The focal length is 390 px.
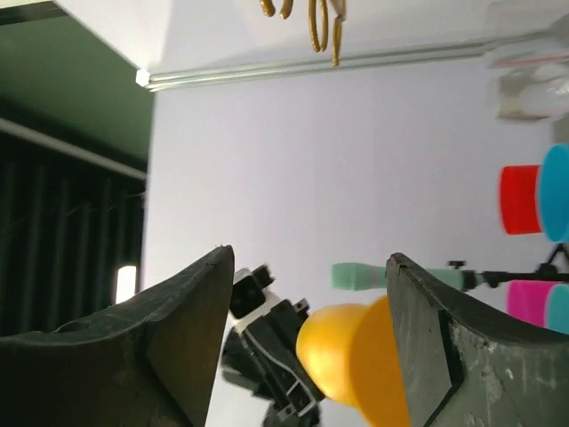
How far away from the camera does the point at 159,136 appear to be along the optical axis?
40.60 inches

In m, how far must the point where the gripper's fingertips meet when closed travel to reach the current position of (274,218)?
0.763

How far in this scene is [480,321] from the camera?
0.246 feet

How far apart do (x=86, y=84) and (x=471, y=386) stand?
2.052 metres

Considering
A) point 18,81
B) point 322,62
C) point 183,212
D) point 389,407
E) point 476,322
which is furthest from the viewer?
point 18,81

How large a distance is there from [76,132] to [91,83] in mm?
383

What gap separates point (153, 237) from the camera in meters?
0.995

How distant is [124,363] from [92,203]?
8.288 ft

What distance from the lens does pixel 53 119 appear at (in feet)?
6.404

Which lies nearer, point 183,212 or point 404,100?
point 404,100

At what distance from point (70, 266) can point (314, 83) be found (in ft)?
6.138

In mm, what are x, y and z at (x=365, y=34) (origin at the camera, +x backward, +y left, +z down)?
(-815, -176, -387)

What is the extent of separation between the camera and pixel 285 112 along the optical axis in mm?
939

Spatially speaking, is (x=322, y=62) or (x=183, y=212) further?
(x=183, y=212)

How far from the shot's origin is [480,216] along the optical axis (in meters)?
0.782

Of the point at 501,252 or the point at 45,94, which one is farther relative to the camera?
the point at 45,94

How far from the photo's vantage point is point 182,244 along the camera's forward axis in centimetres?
97.0

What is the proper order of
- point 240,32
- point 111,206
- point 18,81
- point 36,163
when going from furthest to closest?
point 111,206 → point 36,163 → point 18,81 → point 240,32

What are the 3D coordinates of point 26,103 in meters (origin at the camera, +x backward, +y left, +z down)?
(-1.830, 1.166, -0.499)

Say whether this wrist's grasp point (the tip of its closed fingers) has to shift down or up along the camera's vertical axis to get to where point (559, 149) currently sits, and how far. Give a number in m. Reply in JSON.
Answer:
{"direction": "up", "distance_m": 0.071}

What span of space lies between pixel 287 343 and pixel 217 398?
62.4 cm

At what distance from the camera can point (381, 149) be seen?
860 mm

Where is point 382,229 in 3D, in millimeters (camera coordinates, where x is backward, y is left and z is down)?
(-837, -218, 36)

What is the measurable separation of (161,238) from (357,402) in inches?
34.73

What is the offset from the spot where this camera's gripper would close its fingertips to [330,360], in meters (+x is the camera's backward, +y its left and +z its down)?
(-0.049, -0.015, 0.059)

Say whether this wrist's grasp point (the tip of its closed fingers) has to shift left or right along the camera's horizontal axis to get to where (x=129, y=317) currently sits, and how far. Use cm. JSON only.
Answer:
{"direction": "left", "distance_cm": 4.2}

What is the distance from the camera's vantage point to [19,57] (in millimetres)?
1582
